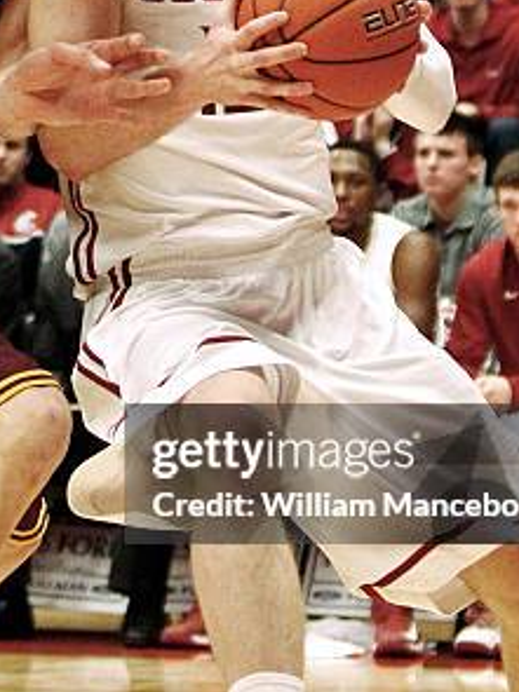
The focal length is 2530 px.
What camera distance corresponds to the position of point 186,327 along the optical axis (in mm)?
3854

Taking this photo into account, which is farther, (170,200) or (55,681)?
(55,681)

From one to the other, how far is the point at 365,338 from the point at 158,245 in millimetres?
359

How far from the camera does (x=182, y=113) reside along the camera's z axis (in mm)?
3762

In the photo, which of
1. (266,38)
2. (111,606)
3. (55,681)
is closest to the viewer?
(266,38)

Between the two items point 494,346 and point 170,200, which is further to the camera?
point 494,346

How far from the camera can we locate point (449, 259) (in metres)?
8.96

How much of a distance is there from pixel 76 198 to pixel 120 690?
10.9 feet

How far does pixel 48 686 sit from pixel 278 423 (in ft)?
11.6

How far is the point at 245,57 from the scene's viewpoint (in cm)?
364

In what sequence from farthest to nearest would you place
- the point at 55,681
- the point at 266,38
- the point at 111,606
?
the point at 111,606
the point at 55,681
the point at 266,38

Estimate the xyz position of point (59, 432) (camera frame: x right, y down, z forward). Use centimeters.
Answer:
(-30, 13, 380)

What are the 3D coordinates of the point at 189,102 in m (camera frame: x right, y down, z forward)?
(-0.10, -0.36, 3.72)

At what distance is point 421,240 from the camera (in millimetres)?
8711

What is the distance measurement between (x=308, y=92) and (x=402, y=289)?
503cm

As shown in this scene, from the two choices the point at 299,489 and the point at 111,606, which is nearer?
the point at 299,489

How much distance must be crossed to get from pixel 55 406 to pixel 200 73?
1.82 feet

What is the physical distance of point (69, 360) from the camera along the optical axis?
880 cm

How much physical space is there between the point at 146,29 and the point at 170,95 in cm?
35

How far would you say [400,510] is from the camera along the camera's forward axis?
3.98m

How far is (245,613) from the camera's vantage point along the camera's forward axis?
144 inches

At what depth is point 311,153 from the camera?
415cm

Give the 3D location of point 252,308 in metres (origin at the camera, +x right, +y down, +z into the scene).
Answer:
(-0.01, -0.06, 3.99)
